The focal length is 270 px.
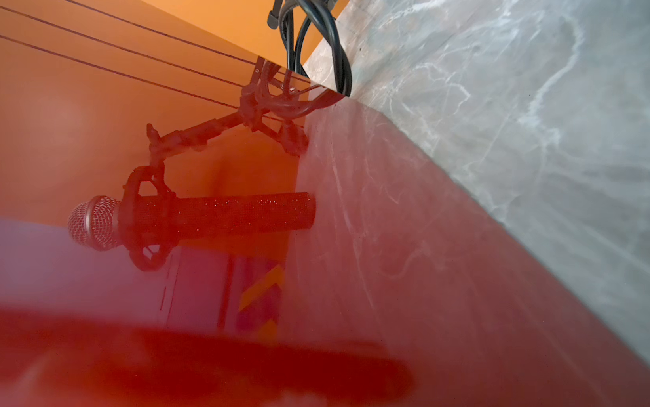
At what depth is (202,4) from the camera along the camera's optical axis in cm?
43.2

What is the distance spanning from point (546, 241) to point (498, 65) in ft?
0.25

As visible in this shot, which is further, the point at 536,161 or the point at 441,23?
the point at 441,23

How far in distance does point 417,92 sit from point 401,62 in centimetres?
3.8

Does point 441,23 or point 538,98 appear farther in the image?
point 441,23

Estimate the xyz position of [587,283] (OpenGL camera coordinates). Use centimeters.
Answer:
(7.0, -2.0, -7.8)

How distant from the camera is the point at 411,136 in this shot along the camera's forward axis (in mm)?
158

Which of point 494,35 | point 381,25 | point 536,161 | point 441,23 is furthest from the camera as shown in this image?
point 381,25

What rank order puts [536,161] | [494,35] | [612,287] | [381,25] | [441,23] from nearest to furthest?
[612,287] < [536,161] < [494,35] < [441,23] < [381,25]

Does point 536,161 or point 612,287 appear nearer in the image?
point 612,287

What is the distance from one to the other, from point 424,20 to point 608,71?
0.410ft

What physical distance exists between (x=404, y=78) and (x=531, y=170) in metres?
0.11

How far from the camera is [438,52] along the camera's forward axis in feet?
0.53

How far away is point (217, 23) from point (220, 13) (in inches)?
0.83

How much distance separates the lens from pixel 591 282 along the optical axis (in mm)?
78

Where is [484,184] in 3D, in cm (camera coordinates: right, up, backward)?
(6.2, 0.7, -11.1)

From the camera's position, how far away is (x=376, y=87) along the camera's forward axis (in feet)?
0.69

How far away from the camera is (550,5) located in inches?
4.42

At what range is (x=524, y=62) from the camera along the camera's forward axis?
0.11 m

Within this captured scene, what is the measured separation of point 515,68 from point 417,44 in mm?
83

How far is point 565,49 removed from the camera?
10.2 cm

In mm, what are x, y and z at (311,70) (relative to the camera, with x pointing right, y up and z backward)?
(-23, 194, -413)

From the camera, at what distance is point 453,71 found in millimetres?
146
